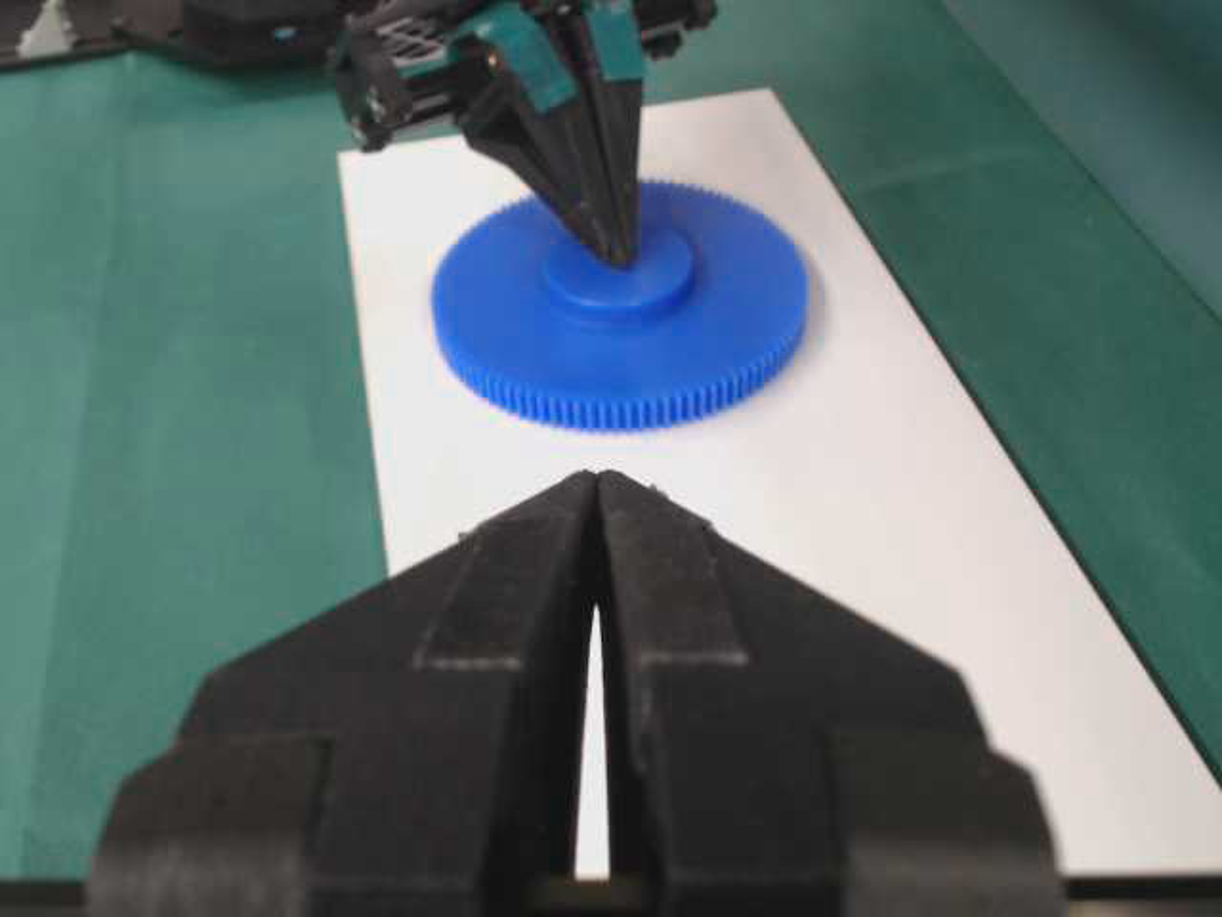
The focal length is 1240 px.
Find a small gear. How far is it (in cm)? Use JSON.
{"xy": [575, 342], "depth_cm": 47.6}
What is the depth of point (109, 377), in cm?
51.1
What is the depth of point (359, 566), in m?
0.429
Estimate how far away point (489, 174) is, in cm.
59.5
